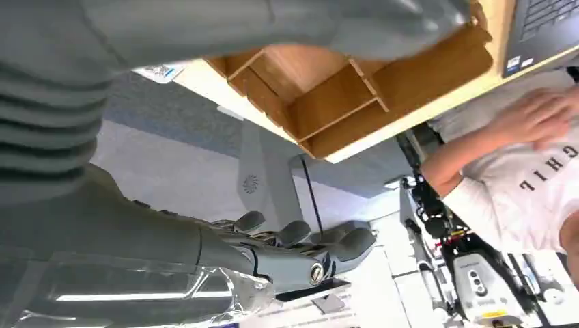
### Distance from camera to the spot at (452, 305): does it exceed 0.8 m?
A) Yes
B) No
A

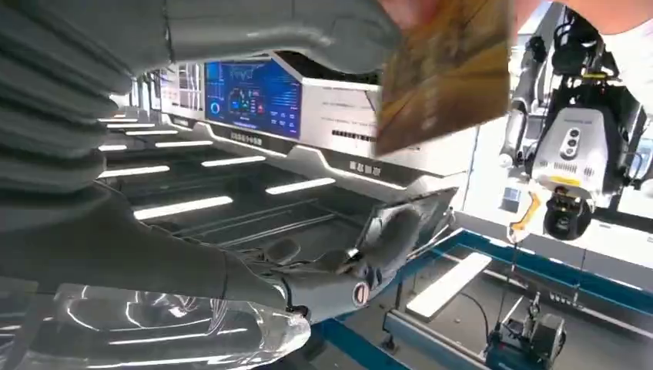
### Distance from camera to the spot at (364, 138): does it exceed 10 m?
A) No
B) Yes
A

